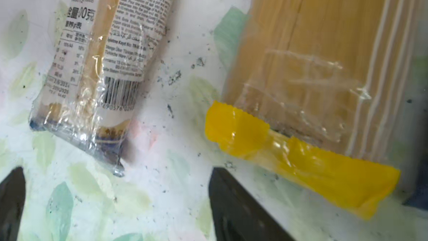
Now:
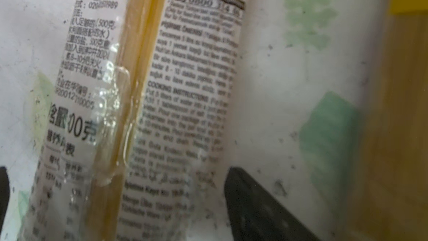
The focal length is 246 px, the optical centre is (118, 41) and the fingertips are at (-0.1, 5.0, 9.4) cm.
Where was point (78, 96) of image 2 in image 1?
out of view
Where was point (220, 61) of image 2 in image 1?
out of view
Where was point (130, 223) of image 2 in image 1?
[109, 60]
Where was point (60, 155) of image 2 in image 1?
[73, 31]
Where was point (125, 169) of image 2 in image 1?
[108, 32]
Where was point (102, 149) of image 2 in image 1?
[97, 21]
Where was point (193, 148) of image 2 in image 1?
[146, 23]
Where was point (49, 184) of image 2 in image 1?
[65, 48]
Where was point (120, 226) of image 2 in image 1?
[104, 61]
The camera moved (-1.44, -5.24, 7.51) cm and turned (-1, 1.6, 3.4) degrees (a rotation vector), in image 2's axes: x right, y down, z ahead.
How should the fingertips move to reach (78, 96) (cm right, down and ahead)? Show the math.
Match in image 1: out of view, so can't triangulate
Depth ≈ 10.2 cm
Right of the camera ≈ -1.7 cm
Down from the camera ≈ 2.1 cm
From the fingertips = (right, down, depth) - fingertips = (-1.7, 2.1, 10.2) - (-0.1, 5.0, 9.4) = (-1.6, -2.9, 0.8) cm
Is that point where the fingertips would close? no
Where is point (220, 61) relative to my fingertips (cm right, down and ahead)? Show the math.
Match in image 1: out of view, so can't triangulate
Depth ≈ 9.3 cm
Right of the camera = (x - centre x) × depth / focal length = (220 - 118) × 9.3 / 246 = 3.9 cm
Down from the camera = (y - centre y) × depth / focal length = (61 - 41) × 9.3 / 246 = 0.8 cm
From the fingertips = (right, down, depth) - fingertips = (3.9, 0.8, 9.3) - (-0.1, 5.0, 9.4) = (4.0, -4.2, -0.1) cm
Is that point where the fingertips would close? no
